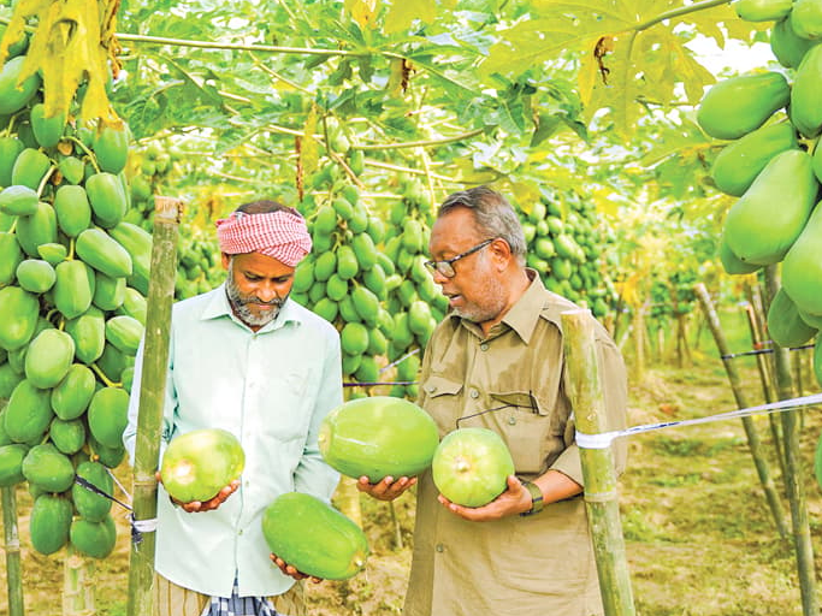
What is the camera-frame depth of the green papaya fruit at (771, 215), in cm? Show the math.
Opposite edges: (810, 157), (735, 256)
Real size parallel to the image plane: about 20.9 cm
Size in the image = sqrt((810 - 735)^2 + (256 - 157)^2) = 124 px
Focal length: about 800 px
Distance = focal length * real size / size in the image = 800 * 20.9 / 124 = 134.8 cm
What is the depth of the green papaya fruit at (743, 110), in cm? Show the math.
Opposite edges: (697, 125), (788, 80)
Real size parallel to the image plane: about 18.5 cm
Size in the image = sqrt((788 - 697)^2 + (125 - 80)^2) = 102 px
Distance = focal length * real size / size in the image = 800 * 18.5 / 102 = 145.1 cm
